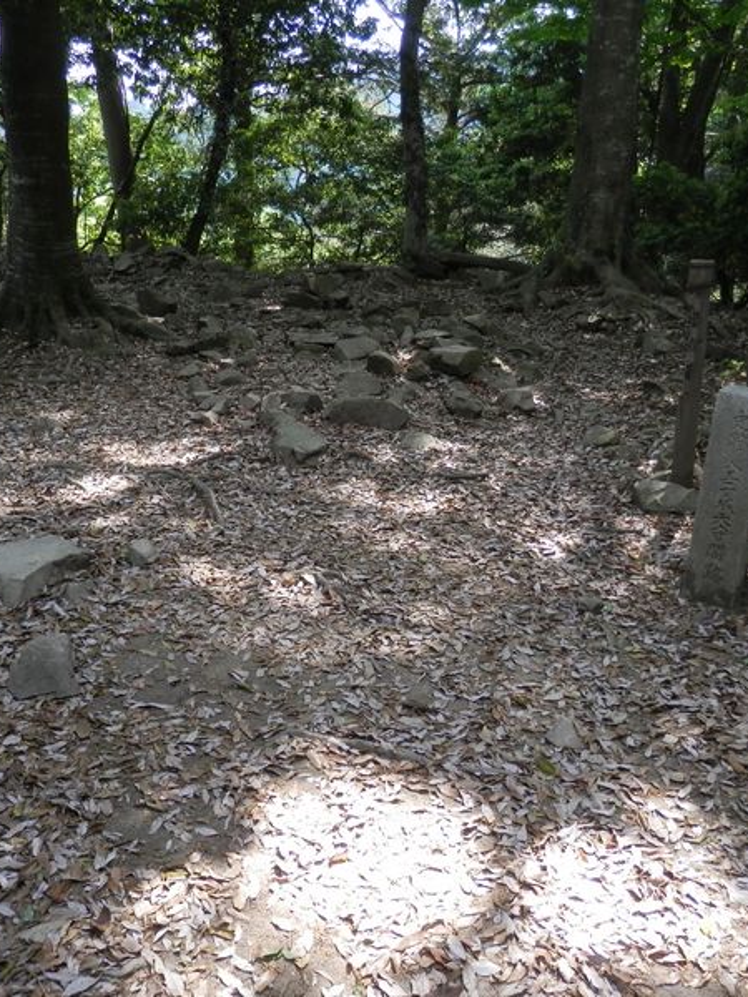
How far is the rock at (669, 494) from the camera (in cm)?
491.4
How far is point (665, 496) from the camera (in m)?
4.845
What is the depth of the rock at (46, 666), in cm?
312.0
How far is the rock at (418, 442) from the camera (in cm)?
535.0
